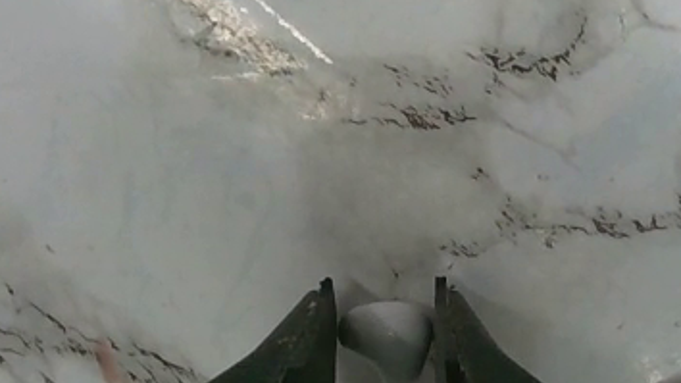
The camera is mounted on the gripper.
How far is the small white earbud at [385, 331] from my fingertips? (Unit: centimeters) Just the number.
0.6
